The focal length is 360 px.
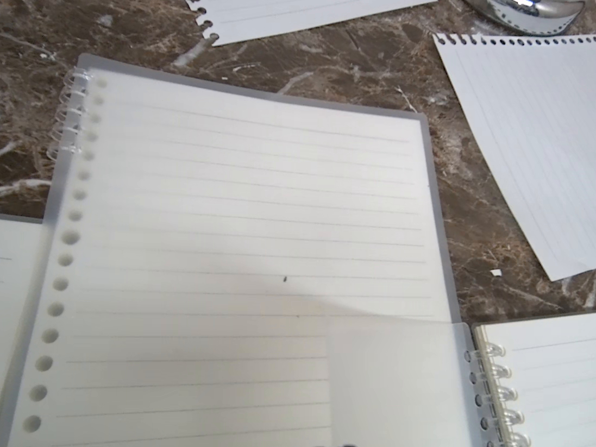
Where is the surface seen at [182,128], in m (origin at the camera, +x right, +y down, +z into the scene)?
(-0.056, -0.043, 0.194)

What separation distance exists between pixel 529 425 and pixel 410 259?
0.093m

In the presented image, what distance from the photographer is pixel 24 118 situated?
0.623 feet

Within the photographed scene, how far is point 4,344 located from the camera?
5.65 inches

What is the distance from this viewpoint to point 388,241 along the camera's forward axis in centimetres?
18.7

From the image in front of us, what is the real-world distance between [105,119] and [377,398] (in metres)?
0.176

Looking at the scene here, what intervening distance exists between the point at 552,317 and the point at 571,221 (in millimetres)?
68

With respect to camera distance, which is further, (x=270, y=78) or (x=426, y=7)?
(x=426, y=7)

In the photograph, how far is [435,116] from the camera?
0.773ft

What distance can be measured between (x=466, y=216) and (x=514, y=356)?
76 mm

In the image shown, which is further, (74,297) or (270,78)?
(270,78)

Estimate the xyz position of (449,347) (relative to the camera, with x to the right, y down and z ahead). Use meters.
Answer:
(0.074, 0.057, 0.167)

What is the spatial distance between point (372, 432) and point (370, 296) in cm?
5.7

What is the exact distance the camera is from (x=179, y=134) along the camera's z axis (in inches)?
7.59

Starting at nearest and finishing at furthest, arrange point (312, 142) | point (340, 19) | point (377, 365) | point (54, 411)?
1. point (54, 411)
2. point (377, 365)
3. point (312, 142)
4. point (340, 19)

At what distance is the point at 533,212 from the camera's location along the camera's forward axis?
216mm

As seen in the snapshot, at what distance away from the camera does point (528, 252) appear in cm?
20.3

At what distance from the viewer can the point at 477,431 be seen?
0.152 meters

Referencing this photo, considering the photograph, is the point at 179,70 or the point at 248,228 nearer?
the point at 248,228

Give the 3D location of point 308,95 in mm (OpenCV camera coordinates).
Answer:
(8, -70, 225)

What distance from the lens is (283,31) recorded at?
0.799ft

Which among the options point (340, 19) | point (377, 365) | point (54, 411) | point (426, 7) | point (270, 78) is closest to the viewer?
point (54, 411)

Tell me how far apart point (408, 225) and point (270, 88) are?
0.109 metres
